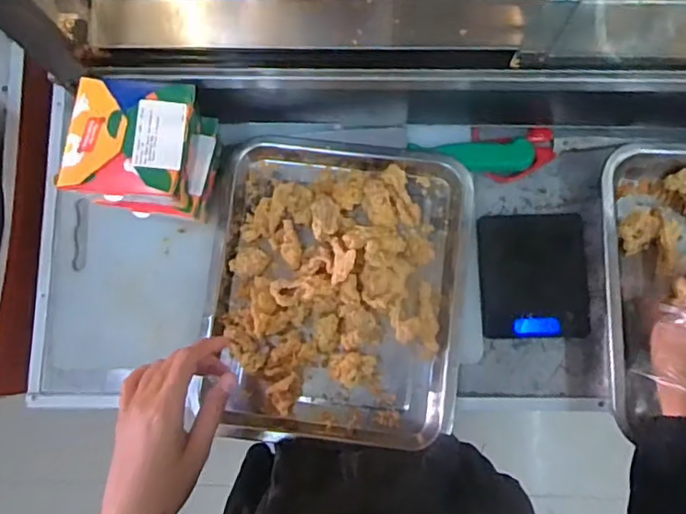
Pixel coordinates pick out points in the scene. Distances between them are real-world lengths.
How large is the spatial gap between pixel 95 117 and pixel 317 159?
0.756ft

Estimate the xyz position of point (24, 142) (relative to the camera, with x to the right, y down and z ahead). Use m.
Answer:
(-0.349, -0.125, 0.653)

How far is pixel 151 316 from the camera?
62.3 cm

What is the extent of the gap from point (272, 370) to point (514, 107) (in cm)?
37.3

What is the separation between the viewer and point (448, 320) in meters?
0.592

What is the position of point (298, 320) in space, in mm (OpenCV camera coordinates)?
(-43, 63, 583)

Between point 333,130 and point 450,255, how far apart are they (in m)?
0.181

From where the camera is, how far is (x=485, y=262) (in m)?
0.606

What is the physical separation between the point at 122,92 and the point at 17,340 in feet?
1.053

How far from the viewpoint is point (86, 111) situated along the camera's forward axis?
0.512 m

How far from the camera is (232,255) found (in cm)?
61.7

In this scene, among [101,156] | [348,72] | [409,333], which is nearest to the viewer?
[101,156]

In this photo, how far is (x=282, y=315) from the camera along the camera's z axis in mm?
579

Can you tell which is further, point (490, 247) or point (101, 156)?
point (490, 247)

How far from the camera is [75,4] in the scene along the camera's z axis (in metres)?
0.509

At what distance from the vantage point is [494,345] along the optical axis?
60.3cm

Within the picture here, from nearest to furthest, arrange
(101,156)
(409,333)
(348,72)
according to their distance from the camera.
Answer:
1. (101,156)
2. (409,333)
3. (348,72)

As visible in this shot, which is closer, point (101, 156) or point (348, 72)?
point (101, 156)

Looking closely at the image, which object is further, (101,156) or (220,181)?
(220,181)

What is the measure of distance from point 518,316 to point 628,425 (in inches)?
5.42

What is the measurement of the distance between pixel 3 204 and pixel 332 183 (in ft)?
1.143

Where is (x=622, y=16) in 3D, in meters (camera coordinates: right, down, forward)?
(0.298, -0.257, 0.635)

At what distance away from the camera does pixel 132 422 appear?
0.403 meters
